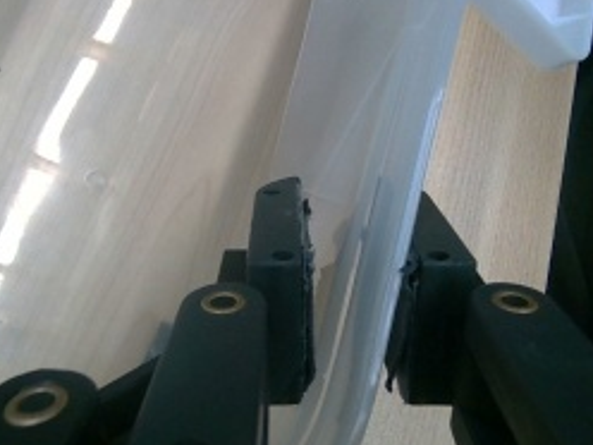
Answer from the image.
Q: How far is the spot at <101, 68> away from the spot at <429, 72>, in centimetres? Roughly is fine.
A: 14
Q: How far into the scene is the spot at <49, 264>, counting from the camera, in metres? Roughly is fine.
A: 0.16
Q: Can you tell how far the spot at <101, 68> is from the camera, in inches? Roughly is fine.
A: 7
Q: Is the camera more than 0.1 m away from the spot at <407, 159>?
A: No
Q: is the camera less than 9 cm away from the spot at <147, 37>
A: No
